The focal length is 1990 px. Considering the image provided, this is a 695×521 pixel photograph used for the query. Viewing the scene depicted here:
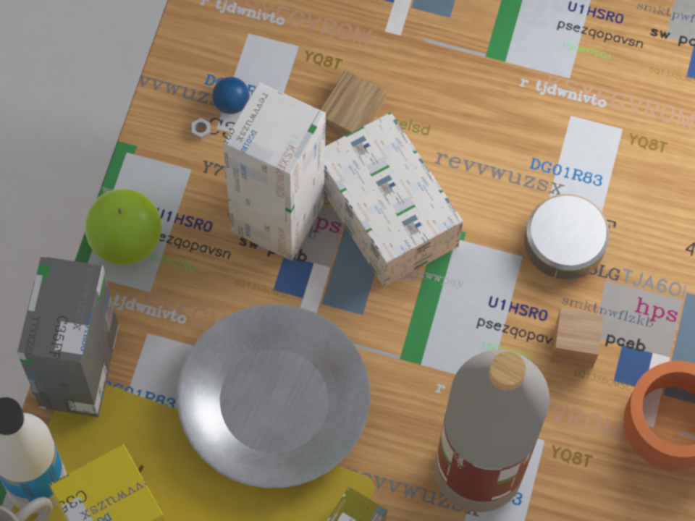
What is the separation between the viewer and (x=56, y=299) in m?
1.852

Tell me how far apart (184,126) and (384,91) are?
21.5 cm

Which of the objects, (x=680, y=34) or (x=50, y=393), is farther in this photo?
(x=680, y=34)

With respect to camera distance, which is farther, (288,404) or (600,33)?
(600,33)

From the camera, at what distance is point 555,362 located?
201.6 centimetres

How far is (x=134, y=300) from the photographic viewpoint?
2.033 m

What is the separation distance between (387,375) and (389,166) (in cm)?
21.1

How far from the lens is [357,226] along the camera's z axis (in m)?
2.017

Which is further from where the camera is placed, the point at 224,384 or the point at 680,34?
the point at 680,34

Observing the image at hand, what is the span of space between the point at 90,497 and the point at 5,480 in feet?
0.435

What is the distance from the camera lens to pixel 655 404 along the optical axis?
6.569 ft

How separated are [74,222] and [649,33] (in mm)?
1058

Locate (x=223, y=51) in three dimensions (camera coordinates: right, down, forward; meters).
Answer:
(-0.134, -0.226, 2.142)

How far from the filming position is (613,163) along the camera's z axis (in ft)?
6.893

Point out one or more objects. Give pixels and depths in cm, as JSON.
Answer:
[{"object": "bottle", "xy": [27, 456], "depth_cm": 180.3}, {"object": "nut", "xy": [202, 134], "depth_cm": 209.3}]

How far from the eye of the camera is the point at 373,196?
2007 mm

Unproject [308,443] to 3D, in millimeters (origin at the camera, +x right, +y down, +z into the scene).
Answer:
(-38, 182, 1974)

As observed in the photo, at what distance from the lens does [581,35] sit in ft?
7.078
